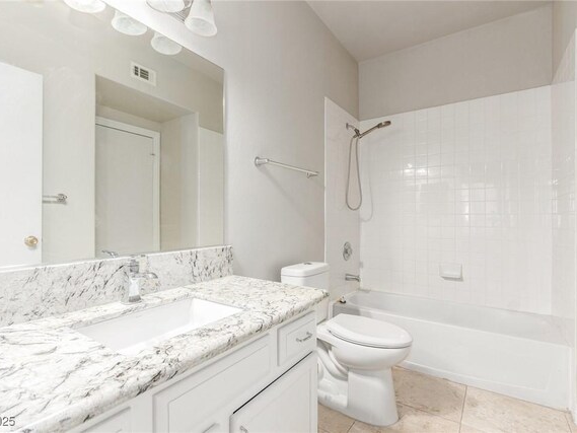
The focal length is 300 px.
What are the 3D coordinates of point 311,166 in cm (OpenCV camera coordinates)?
(17, -36, 218)

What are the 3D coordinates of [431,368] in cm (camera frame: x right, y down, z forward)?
(96, 103, 205)

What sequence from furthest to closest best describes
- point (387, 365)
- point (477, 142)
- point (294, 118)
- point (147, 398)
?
point (477, 142)
point (294, 118)
point (387, 365)
point (147, 398)

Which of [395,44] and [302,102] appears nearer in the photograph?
[302,102]

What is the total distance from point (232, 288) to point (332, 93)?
193 centimetres

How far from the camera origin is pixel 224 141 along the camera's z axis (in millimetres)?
1465

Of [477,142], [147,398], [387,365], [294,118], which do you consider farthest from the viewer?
[477,142]

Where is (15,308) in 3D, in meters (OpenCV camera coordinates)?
(-0.71, 0.24, 0.77)

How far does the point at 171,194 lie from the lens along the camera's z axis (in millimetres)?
1247

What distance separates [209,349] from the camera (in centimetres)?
66

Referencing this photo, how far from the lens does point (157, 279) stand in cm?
109

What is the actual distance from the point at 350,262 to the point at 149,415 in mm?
2357

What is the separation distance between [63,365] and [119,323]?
1.12 ft

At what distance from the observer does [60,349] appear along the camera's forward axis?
0.63 metres

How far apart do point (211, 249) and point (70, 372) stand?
830 millimetres

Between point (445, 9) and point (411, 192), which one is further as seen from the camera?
point (411, 192)

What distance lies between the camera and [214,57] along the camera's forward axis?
1.42 meters

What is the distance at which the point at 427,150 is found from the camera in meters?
2.68

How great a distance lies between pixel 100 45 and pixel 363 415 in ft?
6.63

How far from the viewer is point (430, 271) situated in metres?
2.65

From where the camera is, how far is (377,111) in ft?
9.60

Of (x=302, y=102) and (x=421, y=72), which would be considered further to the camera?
(x=421, y=72)

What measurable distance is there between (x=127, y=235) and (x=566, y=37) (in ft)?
8.58
